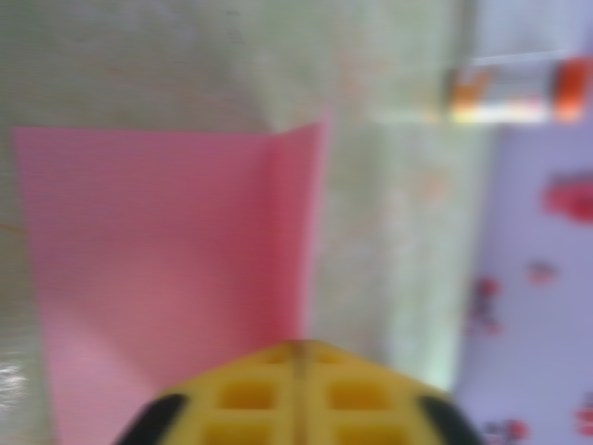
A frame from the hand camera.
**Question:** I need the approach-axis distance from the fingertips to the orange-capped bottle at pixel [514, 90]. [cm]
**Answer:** 26.8

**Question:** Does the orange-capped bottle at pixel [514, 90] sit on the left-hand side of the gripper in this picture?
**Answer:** No.

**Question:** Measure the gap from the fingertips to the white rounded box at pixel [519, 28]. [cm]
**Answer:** 40.4

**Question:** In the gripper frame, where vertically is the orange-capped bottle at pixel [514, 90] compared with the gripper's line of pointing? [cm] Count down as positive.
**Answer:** -1.9

